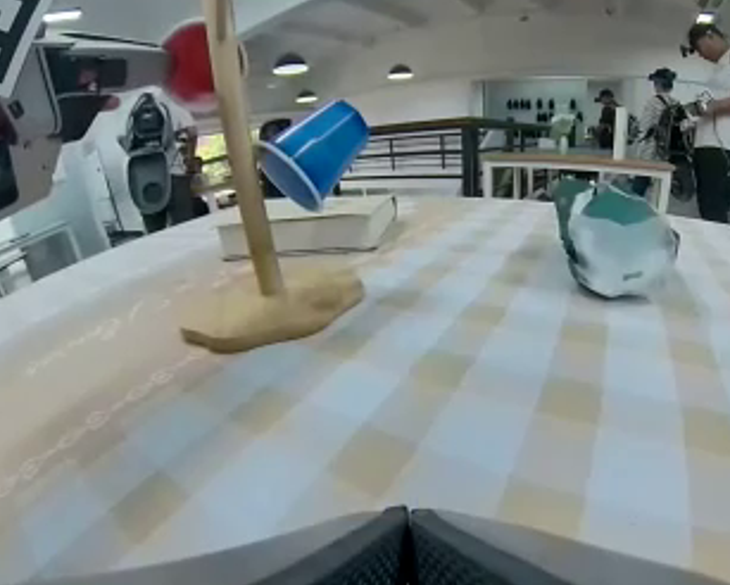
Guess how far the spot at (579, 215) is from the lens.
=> 23.8 centimeters
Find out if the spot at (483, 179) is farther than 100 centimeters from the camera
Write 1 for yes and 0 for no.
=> 1
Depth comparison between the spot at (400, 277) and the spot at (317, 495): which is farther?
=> The spot at (400, 277)
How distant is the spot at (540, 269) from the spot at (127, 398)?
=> 34.6 centimeters
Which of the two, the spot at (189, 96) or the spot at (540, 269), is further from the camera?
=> The spot at (540, 269)
